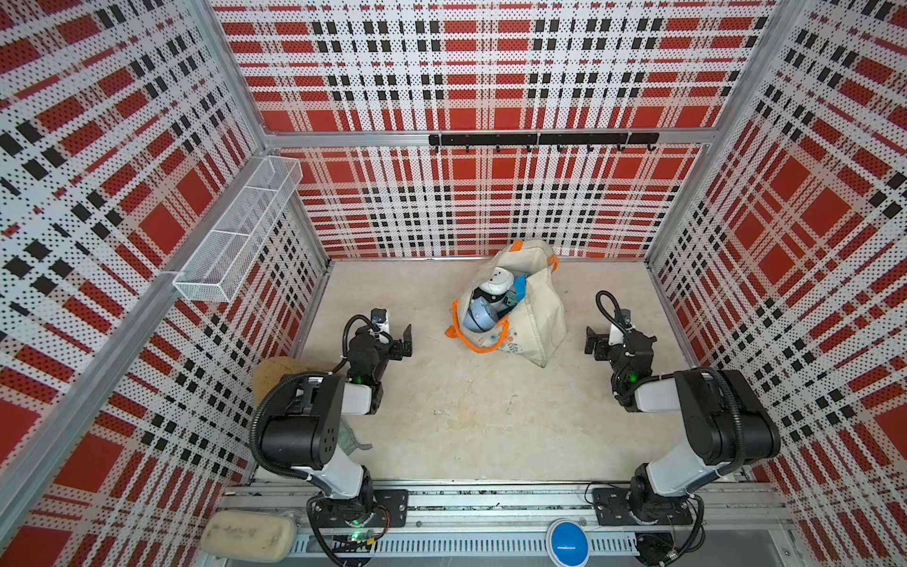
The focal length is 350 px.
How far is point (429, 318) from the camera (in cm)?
109.7
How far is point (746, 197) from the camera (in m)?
0.843
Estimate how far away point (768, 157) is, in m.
0.780
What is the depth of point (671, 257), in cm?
116.9
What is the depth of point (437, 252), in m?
1.271
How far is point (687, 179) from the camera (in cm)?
102.0
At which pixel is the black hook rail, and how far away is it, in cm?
(555, 137), 88.5 cm
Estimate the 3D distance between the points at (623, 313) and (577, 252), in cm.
50.3
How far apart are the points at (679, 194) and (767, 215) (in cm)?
30.3
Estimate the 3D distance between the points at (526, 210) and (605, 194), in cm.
24.9
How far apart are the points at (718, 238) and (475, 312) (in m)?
0.691
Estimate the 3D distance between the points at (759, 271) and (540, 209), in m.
0.600
